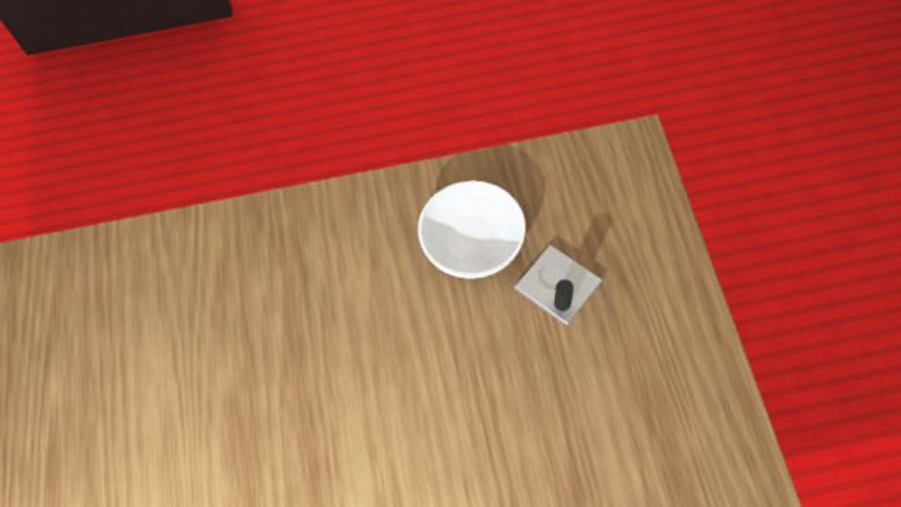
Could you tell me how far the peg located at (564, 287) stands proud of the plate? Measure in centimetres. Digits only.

4.4

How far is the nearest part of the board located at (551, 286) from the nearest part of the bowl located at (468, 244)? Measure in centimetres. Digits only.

2.3

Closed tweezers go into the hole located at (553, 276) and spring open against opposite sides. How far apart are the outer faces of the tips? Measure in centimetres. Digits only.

3.4

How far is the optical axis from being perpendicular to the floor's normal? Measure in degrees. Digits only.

64

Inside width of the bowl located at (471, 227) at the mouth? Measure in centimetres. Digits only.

11.9

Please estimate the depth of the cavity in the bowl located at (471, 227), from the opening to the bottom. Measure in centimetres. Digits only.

2.8

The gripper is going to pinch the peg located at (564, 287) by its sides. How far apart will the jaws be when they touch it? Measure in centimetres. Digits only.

2.0

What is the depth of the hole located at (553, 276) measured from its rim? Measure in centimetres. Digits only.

0.4

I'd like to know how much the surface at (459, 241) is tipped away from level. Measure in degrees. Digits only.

0

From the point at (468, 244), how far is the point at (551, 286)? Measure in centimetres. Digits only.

11.1

